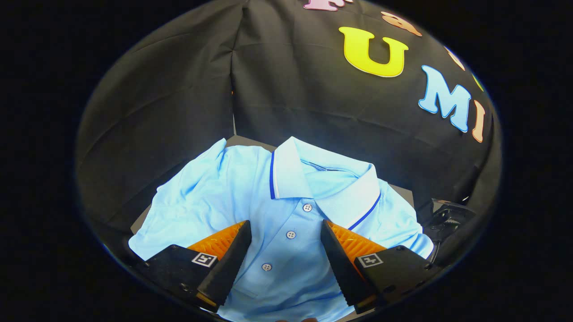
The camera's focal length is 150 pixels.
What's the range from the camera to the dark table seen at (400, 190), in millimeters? 209 millimeters
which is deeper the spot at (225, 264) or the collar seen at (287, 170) the collar seen at (287, 170)
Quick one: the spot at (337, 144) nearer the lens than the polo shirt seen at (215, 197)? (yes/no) no
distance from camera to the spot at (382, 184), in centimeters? 19.7 centimeters
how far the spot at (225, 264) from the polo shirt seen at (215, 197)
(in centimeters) 11.0 centimeters
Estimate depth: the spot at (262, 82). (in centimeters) 53.4 centimeters
